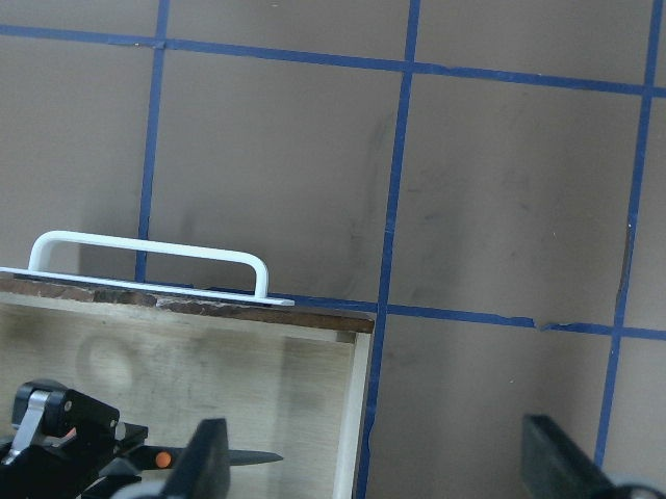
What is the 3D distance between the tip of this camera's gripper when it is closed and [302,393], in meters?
0.224

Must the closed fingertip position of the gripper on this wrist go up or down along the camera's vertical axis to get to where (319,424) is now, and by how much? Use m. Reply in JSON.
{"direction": "down", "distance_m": 0.078}

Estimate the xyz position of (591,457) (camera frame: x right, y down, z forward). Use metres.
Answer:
(0.260, 0.218, 0.492)

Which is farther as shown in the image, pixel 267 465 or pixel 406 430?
pixel 406 430

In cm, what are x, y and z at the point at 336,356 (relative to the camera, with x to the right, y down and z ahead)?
(-0.2, 8.6, 37.5)

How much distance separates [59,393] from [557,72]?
1.603 ft

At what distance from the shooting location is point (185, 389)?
1.218ft

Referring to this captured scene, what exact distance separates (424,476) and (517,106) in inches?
15.18

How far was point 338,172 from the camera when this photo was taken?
47.6cm

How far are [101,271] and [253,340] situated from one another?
20.9cm

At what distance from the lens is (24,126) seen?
18.69 inches

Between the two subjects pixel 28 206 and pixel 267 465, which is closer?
pixel 267 465

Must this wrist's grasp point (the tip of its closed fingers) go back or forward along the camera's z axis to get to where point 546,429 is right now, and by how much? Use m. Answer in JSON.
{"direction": "back", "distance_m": 0.028}

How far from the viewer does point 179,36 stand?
0.469 meters

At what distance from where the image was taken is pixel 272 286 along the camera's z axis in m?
0.483

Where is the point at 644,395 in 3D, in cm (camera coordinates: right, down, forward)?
(31.2, 15.3, 48.9)

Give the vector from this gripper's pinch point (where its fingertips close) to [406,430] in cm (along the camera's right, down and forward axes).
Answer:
(5.8, 12.9, 33.2)

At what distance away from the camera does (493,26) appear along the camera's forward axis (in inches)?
18.43

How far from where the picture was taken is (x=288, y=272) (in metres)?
0.483

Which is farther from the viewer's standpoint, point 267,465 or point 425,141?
point 425,141

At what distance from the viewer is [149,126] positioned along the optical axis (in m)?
0.474

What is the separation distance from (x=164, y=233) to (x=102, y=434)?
0.229 meters

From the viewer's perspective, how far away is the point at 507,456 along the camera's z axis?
493 mm

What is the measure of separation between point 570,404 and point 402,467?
183 mm

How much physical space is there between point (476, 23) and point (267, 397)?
0.396 meters
